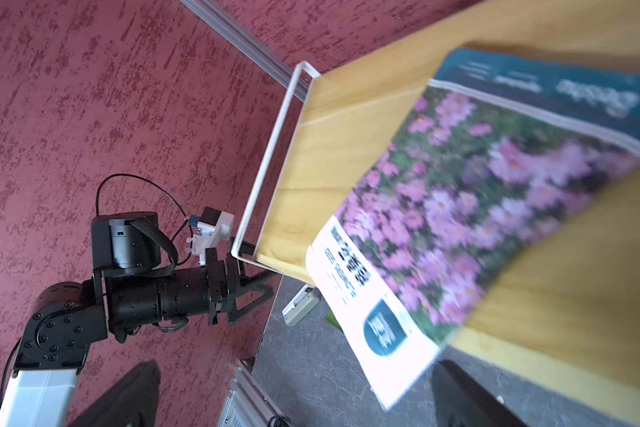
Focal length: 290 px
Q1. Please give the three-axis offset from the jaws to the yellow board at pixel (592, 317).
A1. right 0.108 m, up 0.010 m, forward 0.016 m

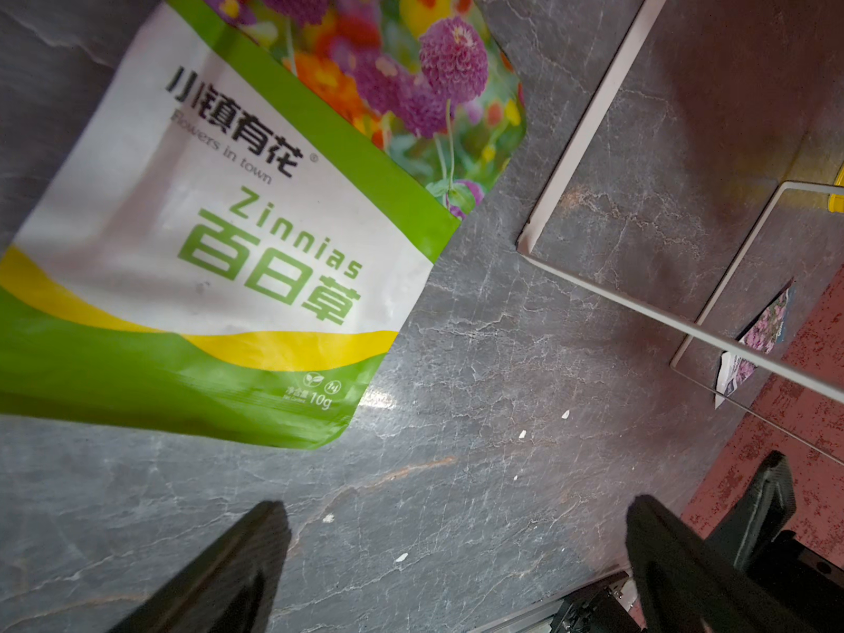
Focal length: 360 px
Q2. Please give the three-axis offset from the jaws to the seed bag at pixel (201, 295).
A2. left 0.083 m, up 0.041 m, forward 0.044 m

